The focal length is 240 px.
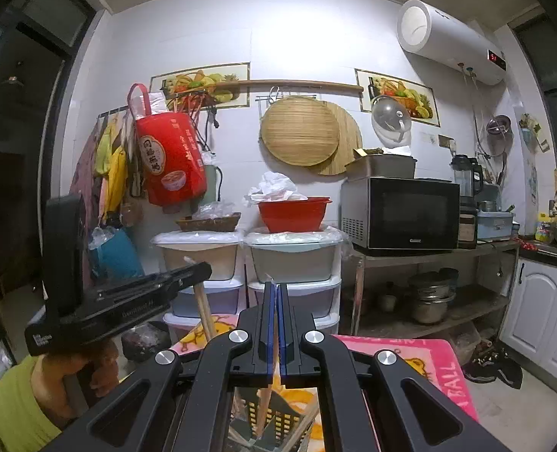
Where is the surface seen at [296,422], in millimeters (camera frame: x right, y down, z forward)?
(28, 282, 247)

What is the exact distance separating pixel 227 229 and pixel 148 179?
0.424 metres

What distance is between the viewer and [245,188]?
3.640 feet

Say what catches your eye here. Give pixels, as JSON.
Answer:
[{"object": "basket", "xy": [269, 439]}]

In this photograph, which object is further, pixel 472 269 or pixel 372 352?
pixel 472 269

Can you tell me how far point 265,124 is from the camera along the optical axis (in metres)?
1.061

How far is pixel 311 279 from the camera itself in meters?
0.814

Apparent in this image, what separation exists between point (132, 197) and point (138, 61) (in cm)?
90.5

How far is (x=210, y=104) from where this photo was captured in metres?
1.054

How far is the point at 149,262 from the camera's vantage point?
1.099 meters

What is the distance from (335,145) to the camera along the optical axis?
107.1cm

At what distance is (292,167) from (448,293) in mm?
954

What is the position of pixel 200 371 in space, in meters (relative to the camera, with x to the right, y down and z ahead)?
(-0.023, 0.044, 0.058)

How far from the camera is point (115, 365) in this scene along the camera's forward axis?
5.02 inches

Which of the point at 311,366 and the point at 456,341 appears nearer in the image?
the point at 311,366

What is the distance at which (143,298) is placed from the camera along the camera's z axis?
0.131 metres

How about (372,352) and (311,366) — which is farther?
(372,352)

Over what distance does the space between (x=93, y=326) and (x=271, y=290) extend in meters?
0.111
